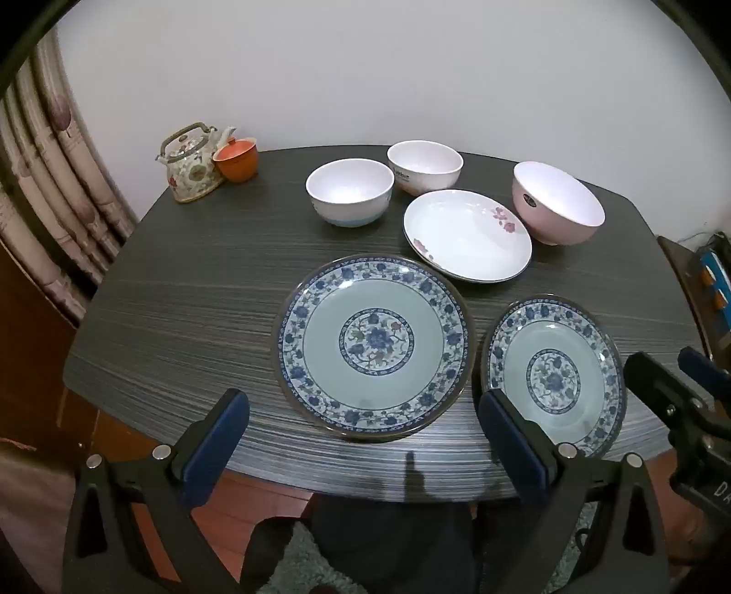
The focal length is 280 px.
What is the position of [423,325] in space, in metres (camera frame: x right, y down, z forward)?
(0.058, 0.019, 0.273)

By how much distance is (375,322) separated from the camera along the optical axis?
280 millimetres

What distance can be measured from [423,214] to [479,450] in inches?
11.22

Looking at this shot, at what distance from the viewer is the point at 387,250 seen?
343 millimetres

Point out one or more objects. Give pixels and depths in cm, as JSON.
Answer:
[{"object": "dark table", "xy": [183, 311], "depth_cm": 30.8}]

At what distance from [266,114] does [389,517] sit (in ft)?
2.194

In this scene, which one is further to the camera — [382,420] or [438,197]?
[438,197]

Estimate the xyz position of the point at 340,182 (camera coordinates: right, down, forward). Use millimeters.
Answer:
(-34, -175, 373)

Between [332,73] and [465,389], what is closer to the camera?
[465,389]

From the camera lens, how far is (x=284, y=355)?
25.3 centimetres

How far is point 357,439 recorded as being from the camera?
0.732 feet

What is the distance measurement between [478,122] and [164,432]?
0.688m

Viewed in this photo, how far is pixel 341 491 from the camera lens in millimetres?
197

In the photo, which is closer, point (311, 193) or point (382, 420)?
point (382, 420)

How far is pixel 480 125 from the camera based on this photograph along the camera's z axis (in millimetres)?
437

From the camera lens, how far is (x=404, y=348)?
26.3 centimetres

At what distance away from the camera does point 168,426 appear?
22.5 centimetres

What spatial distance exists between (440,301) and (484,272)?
78 mm
